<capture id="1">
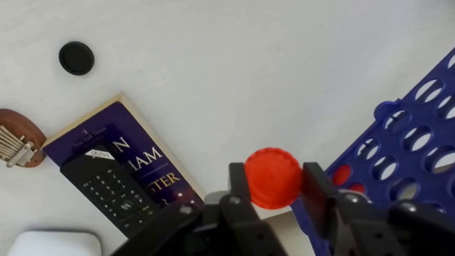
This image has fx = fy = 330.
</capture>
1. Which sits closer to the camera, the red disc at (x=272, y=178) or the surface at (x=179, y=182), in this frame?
the red disc at (x=272, y=178)
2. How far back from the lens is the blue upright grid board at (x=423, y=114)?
11.0 inches
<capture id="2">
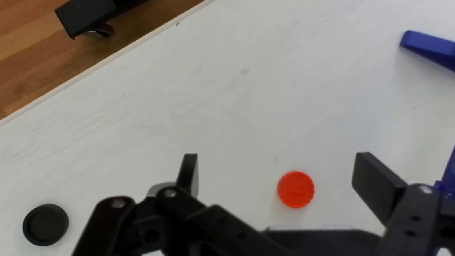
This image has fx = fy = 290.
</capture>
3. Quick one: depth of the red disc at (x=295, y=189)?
10.0 inches
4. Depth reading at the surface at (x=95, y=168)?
9.2 inches
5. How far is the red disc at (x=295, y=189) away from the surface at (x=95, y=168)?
6.7 inches
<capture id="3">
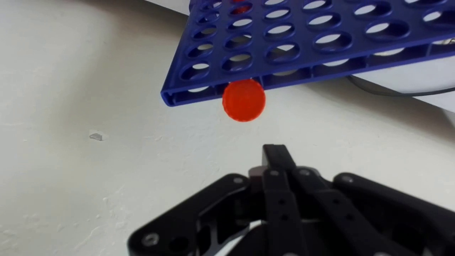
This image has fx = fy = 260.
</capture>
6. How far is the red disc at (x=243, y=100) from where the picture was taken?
7.4 inches
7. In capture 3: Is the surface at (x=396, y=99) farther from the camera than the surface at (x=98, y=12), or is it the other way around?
the surface at (x=396, y=99)
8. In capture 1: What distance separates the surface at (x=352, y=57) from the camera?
13.6 inches
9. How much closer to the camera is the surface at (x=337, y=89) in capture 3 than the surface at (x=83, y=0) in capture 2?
5.1 inches
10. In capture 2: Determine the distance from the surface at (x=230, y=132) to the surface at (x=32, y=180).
6.4 inches
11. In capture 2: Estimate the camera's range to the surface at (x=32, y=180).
9.0 inches
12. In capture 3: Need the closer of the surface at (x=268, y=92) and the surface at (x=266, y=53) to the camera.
the surface at (x=266, y=53)
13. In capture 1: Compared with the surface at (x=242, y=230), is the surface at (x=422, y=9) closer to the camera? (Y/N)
N
